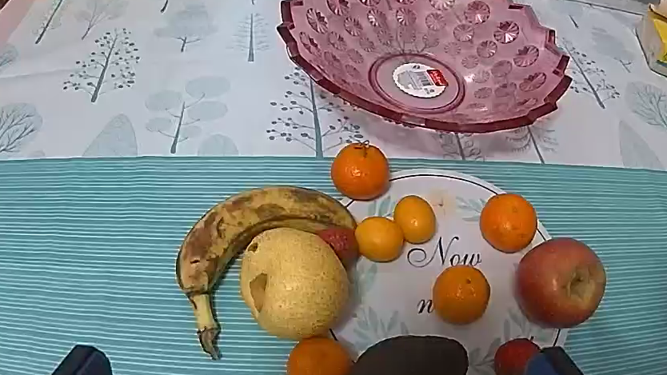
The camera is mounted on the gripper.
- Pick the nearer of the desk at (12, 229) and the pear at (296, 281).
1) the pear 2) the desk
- 1)
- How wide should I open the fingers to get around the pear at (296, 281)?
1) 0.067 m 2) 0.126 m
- 1)
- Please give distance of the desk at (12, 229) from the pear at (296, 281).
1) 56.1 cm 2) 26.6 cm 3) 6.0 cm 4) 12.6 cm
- 2)
